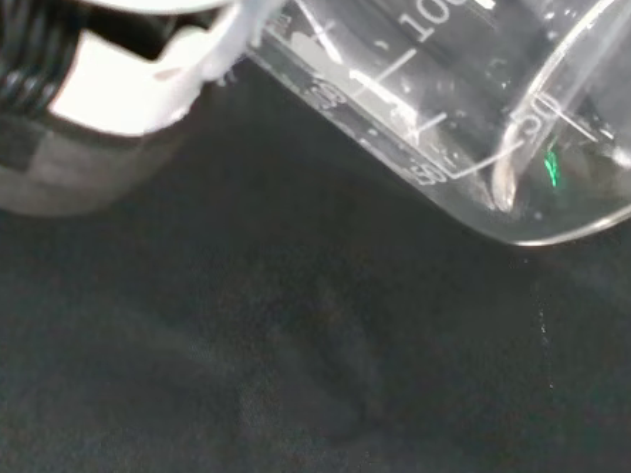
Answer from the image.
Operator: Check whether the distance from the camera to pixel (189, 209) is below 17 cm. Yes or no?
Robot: No
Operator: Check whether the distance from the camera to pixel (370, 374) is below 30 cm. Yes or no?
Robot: Yes
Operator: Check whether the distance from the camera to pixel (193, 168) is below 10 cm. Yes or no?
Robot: No
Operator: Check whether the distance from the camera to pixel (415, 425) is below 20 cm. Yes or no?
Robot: No
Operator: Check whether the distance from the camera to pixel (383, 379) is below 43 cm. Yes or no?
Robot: Yes
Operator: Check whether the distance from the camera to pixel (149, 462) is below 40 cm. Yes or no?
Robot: Yes
